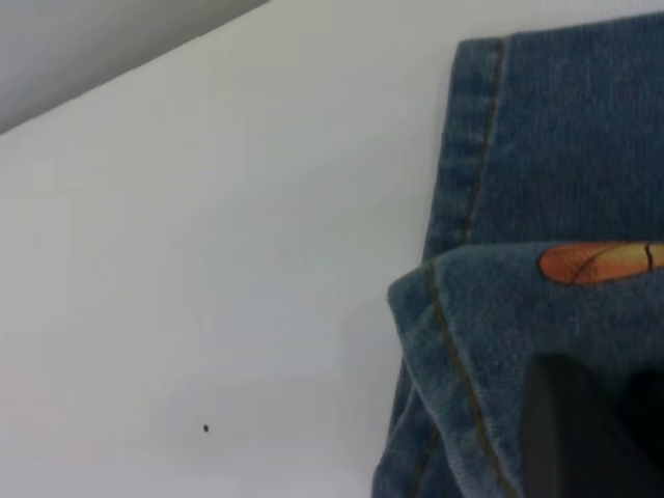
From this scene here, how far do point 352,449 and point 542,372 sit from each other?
0.312 feet

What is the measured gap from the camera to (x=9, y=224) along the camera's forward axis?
28.1 centimetres

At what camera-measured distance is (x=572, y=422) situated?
99mm

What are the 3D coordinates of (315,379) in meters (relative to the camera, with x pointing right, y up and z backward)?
(-0.008, -0.041, -0.209)

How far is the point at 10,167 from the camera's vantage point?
0.950 feet

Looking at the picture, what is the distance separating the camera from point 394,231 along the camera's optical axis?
0.207m

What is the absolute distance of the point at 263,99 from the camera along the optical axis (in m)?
0.240

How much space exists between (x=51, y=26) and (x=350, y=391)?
0.223m

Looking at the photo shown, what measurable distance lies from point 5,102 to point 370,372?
0.825ft

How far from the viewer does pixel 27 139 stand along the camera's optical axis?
28.9cm

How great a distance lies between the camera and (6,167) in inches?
11.44

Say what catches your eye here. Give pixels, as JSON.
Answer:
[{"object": "leg hem", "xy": [440, 358]}]

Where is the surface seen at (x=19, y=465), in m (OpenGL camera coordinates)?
(-0.126, -0.082, -0.251)

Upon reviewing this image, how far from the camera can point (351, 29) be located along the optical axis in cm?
22.9
